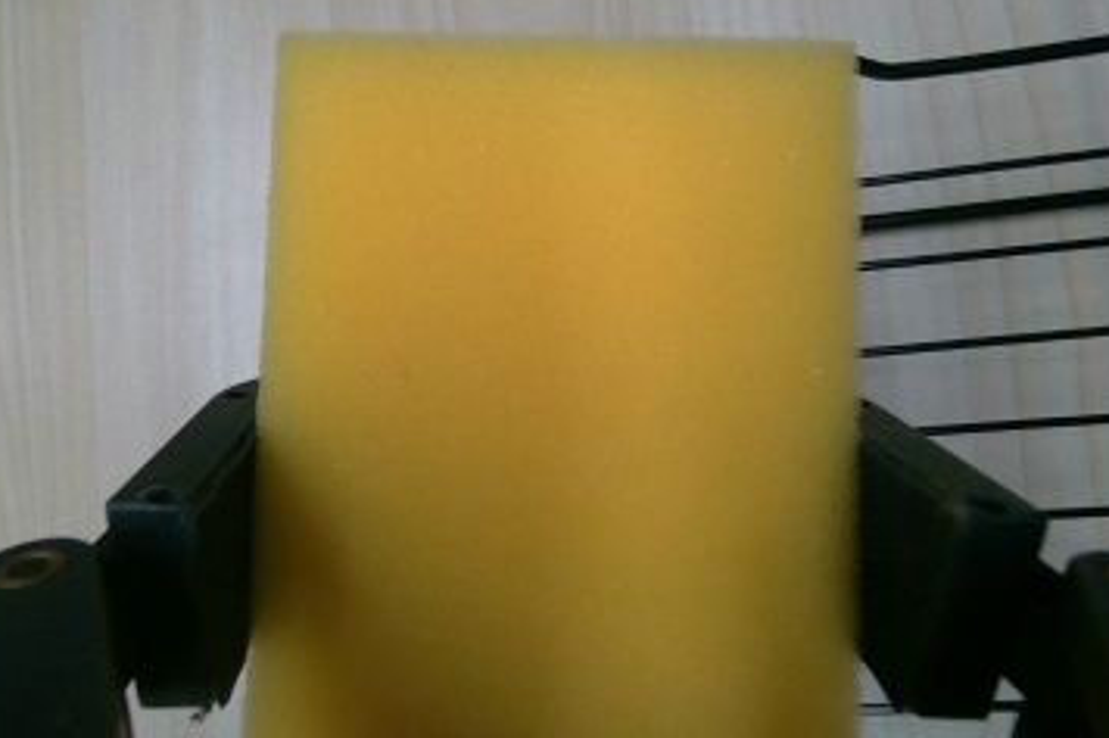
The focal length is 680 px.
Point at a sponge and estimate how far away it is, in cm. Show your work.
Pixel: (556, 378)
Edge pixels: (263, 386), (851, 386)
Size in the image = 851 − 263 = 588 px
Actual size ≈ 6.4 cm
Distance from the camera = focal length × actual size ÷ size in the image = 680 × 6.4 ÷ 588 = 7.4 cm
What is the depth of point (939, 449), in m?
0.07
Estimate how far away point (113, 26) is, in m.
0.21
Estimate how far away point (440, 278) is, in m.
0.07
